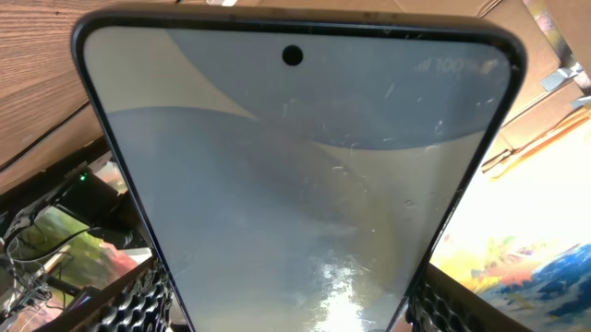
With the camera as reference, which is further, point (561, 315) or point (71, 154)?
point (561, 315)

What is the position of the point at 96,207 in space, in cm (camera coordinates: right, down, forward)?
(-29.3, 6.1, 43.6)

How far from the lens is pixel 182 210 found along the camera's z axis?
0.247ft

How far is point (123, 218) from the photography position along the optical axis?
0.431 m

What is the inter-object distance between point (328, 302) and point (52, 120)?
1.209 ft

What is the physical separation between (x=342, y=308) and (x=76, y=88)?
0.355 meters

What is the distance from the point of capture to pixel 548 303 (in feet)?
4.132

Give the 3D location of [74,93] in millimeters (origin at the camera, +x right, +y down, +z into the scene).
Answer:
(-239, -79, 320)

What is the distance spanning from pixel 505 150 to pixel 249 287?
43.43 inches

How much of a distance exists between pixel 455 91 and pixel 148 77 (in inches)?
2.24

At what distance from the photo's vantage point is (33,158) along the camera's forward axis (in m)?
0.349

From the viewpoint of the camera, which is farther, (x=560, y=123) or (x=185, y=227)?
(x=560, y=123)

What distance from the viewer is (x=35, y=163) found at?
364 mm

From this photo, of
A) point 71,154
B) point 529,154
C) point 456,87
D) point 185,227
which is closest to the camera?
point 456,87

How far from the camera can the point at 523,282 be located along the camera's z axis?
122.5cm

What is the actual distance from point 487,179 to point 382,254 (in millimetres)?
1122

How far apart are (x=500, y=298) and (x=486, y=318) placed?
5.157 feet

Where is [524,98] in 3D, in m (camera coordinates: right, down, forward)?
(0.666, -0.200, 0.866)

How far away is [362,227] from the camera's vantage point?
7.5 cm

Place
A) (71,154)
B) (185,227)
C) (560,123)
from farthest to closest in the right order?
1. (560,123)
2. (71,154)
3. (185,227)

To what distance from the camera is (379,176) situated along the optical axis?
67 millimetres

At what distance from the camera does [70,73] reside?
283mm

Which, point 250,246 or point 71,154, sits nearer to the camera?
point 250,246
